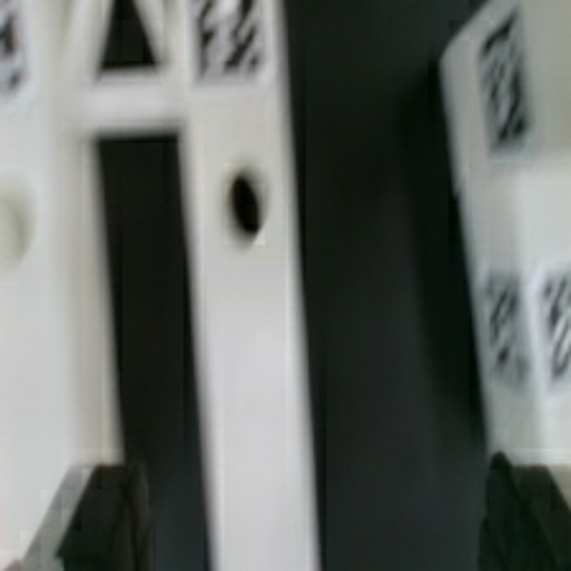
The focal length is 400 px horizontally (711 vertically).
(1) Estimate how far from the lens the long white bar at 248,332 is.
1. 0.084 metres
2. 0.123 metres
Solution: 2
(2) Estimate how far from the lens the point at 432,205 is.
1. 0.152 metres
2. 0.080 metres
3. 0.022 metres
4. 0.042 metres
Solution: 1
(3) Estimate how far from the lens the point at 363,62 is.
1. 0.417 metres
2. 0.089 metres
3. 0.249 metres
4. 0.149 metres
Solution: 4
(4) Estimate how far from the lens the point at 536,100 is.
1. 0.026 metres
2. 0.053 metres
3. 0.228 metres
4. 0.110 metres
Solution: 4
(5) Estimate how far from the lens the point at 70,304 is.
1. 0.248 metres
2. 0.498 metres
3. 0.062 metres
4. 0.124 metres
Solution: 4
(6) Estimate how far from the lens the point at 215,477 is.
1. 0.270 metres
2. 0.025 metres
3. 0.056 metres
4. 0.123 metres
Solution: 4
